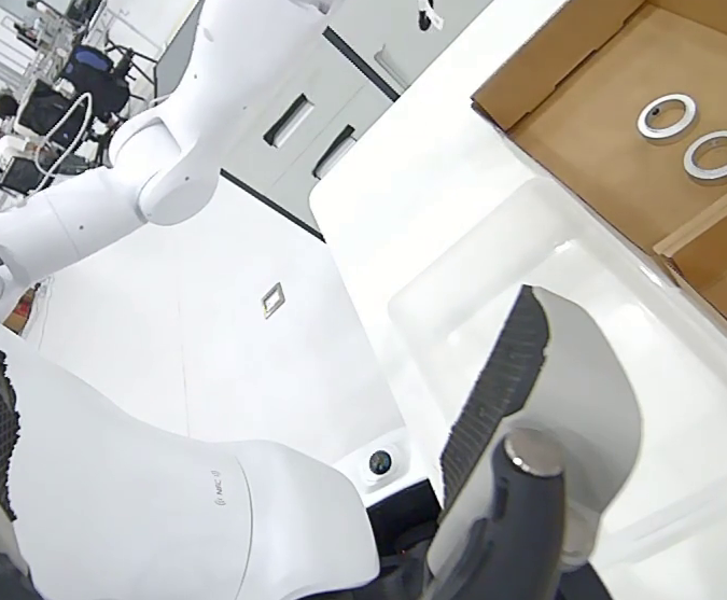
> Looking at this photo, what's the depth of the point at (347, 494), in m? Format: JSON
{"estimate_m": 0.634}
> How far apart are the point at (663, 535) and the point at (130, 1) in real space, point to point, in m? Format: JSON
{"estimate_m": 4.864}
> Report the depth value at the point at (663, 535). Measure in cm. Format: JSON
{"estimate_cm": 42.4}
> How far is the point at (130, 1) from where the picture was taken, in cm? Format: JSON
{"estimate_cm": 390.6}
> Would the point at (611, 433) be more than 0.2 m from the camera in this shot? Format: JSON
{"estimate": false}
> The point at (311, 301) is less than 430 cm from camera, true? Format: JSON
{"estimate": true}
